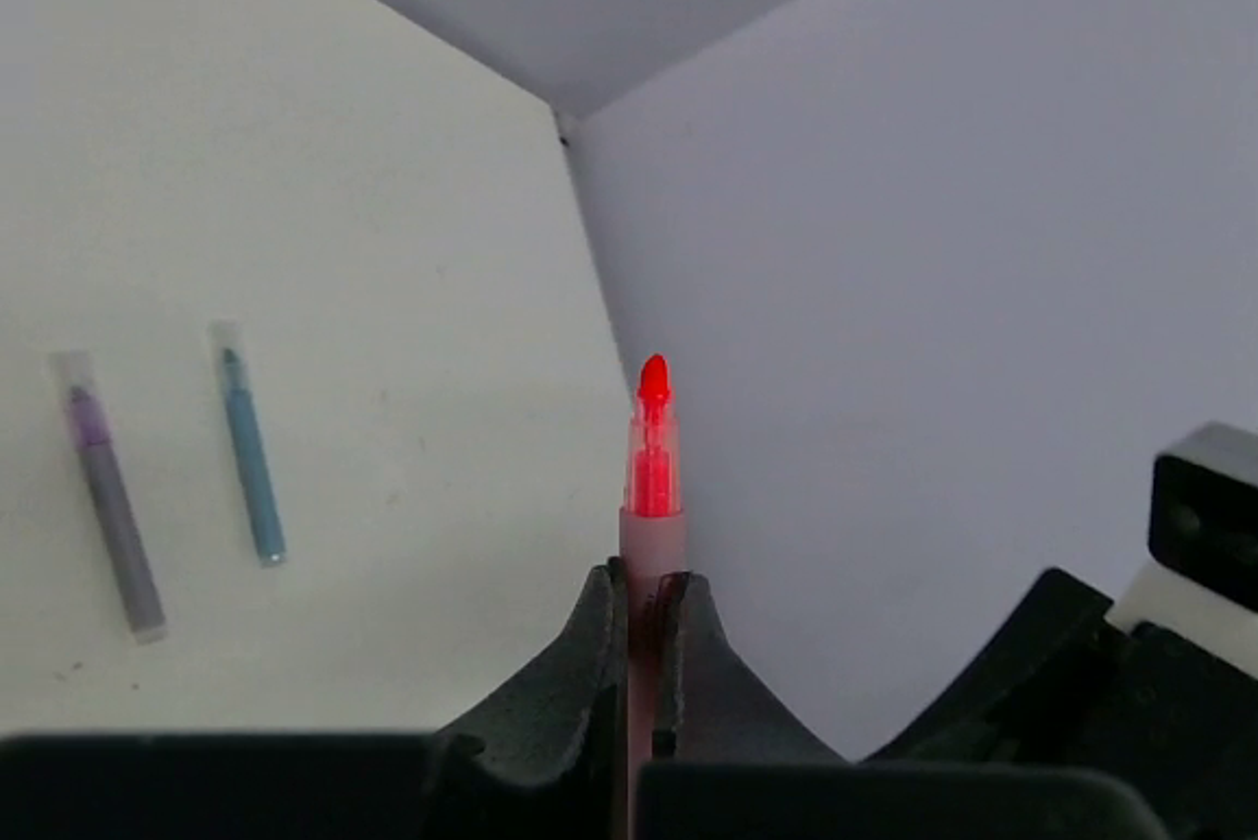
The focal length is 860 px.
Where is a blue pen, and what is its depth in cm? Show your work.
Position in the image: (253, 476)
Opposite edges: (222, 328), (273, 563)
Apparent span = sqrt((273 - 222)^2 + (563 - 328)^2) = 240 px
True span ≈ 11.8 cm
Distance from the camera = focal length * true span / apparent span = 860 * 11.8 / 240 = 42.3 cm
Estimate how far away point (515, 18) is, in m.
0.676
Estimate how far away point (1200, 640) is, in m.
0.240
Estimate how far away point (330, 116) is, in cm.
52.0
